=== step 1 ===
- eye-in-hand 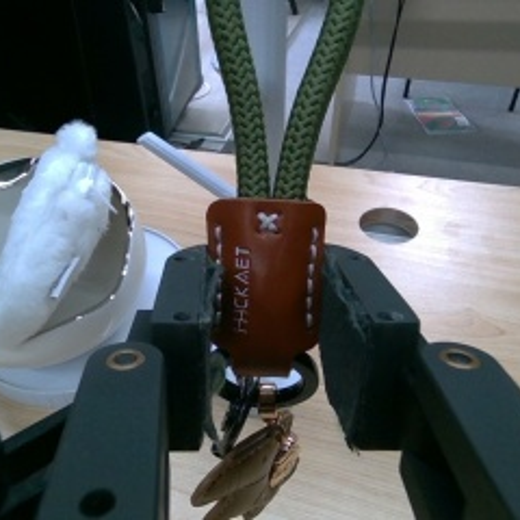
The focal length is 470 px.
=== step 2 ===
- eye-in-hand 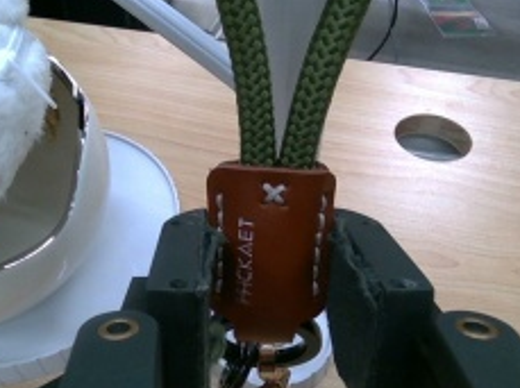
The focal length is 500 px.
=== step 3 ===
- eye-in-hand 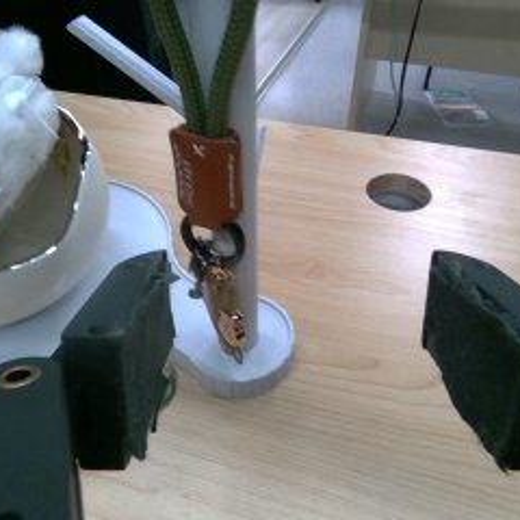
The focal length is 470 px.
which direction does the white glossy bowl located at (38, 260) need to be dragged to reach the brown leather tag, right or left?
right
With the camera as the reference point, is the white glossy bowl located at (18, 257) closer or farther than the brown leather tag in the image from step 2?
farther
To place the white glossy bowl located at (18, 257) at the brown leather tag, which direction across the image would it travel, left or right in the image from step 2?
right
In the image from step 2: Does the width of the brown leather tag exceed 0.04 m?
no
